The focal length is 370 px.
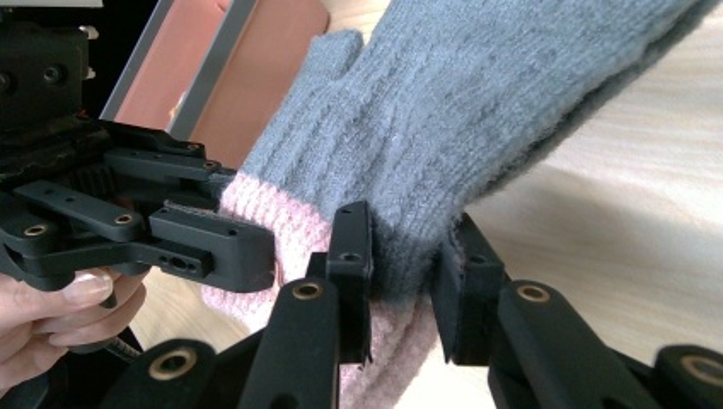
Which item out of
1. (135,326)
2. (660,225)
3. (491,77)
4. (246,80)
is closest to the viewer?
(491,77)

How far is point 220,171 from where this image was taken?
0.523ft

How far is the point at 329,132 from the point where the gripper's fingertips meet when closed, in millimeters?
34

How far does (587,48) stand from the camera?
7.2 cm

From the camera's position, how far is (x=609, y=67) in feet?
0.233

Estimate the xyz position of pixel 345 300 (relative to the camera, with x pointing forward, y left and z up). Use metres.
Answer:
(0.072, 0.003, -0.019)

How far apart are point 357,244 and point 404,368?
0.121 feet

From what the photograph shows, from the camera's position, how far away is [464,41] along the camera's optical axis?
0.091 metres

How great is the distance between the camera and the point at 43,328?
0.535 ft

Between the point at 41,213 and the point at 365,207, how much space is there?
4.62 inches

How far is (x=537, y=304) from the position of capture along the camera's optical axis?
64 mm

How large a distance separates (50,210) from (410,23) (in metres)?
0.134

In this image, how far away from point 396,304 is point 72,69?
0.170 meters

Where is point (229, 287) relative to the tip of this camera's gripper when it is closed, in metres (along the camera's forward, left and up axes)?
(0.015, 0.054, -0.022)

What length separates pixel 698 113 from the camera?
15.8 cm

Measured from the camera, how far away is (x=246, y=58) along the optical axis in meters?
0.293

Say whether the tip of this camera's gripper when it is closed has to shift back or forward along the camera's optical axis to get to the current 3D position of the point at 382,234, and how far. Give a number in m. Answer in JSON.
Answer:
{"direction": "back", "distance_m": 0.019}

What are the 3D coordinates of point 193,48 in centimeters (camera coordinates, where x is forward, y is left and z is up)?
(43.3, 19.7, 18.3)

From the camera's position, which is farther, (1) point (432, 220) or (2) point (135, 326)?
(2) point (135, 326)

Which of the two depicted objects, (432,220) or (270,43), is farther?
(270,43)

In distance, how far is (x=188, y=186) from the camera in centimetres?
16.6

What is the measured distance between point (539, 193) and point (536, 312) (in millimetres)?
140

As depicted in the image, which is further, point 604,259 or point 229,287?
point 604,259

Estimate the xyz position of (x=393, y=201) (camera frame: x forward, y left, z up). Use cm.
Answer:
(9.2, -0.8, 0.1)

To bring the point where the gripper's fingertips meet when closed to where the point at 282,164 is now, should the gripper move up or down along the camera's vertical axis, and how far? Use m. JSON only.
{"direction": "up", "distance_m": 0.020}

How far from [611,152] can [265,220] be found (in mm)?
160

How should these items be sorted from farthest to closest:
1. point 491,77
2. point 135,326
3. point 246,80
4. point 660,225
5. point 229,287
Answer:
1. point 135,326
2. point 246,80
3. point 660,225
4. point 229,287
5. point 491,77
